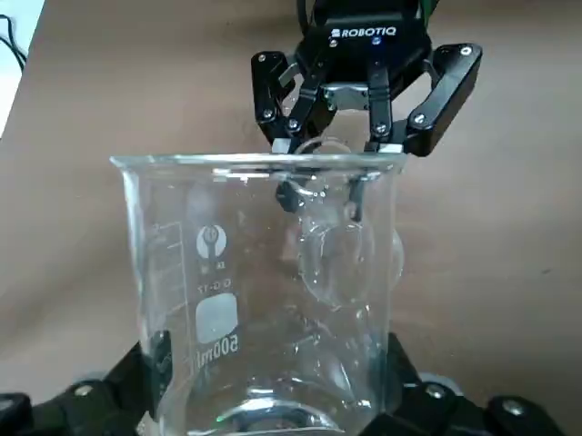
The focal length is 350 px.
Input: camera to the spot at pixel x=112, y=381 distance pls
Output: approx. 106 mm
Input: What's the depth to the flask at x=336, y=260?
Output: approx. 239 mm
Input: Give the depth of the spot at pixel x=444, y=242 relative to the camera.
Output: approx. 375 mm
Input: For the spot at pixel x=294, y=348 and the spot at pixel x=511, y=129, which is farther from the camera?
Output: the spot at pixel x=511, y=129
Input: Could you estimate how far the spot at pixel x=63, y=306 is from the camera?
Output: approx. 380 mm
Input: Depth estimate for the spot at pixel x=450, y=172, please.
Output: approx. 407 mm
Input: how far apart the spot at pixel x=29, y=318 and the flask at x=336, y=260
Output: approx. 353 mm
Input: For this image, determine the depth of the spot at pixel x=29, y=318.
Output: approx. 378 mm
